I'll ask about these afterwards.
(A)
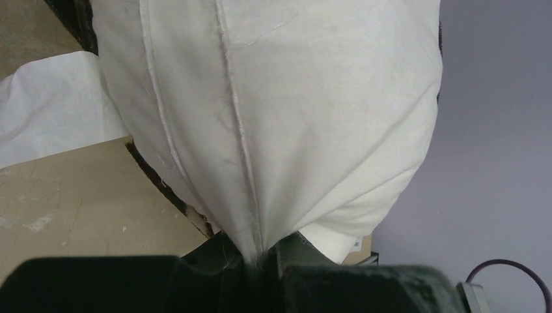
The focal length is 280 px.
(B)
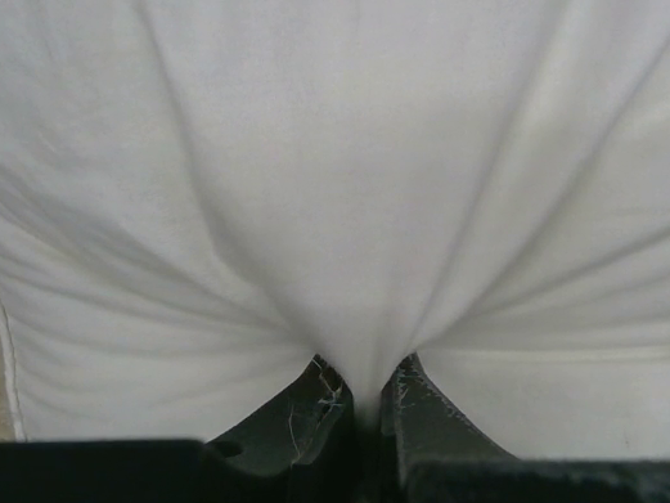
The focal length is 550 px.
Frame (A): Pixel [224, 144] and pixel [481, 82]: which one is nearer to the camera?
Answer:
pixel [224, 144]
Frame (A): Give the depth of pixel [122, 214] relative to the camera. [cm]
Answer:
36.4 centimetres
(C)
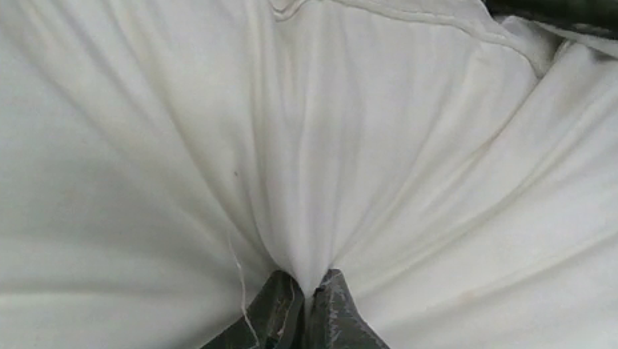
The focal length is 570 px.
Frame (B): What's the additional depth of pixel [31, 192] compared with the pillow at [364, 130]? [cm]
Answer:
2.0 centimetres
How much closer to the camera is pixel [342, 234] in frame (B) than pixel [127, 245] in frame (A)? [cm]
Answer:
24.5 centimetres
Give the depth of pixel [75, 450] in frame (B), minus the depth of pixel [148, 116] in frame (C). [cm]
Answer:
-15.8 centimetres
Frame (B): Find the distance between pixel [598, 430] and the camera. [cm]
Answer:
14.2 centimetres
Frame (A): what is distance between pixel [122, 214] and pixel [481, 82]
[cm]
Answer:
80.2 centimetres
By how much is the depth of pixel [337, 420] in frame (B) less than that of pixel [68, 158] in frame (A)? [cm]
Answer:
23.3 centimetres
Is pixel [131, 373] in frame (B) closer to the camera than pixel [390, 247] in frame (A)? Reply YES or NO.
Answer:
YES
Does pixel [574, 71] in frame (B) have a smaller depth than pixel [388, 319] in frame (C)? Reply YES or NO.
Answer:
YES
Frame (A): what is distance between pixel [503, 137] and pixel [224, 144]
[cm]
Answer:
77.6 centimetres
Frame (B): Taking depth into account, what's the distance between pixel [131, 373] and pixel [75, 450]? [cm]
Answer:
12.5 centimetres
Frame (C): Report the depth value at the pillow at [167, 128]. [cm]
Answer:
19.3 centimetres
